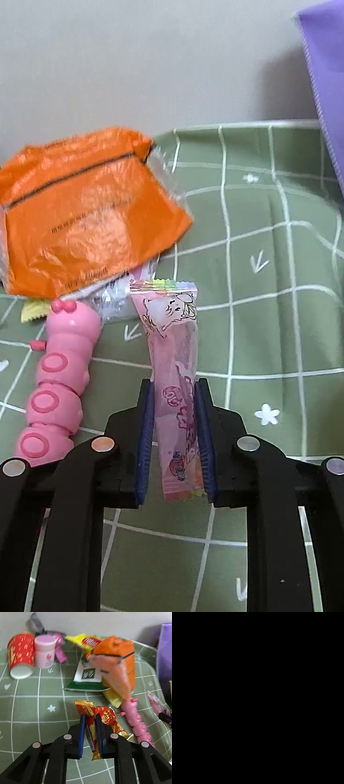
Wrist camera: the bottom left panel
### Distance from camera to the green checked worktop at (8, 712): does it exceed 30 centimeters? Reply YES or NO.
NO

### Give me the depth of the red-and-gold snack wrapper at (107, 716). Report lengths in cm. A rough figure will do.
13 centimeters

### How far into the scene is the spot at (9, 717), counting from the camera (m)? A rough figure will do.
0.14 meters

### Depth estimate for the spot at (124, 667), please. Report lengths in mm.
157 millimeters

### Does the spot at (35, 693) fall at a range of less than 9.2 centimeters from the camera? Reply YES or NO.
NO

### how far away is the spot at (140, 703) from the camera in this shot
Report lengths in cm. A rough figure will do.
26 centimeters

